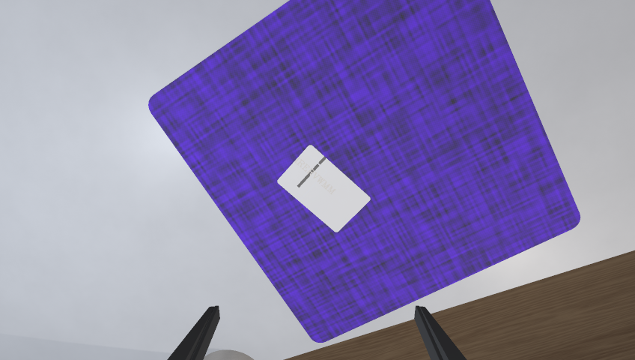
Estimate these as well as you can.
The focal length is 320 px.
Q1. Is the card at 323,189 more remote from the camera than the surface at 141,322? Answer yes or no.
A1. no

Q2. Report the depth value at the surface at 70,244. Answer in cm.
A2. approx. 37.1 cm

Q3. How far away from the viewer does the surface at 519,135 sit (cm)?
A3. approx. 31.3 cm

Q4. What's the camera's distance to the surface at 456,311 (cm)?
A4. approx. 111.1 cm

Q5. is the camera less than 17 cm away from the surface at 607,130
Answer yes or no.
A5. no

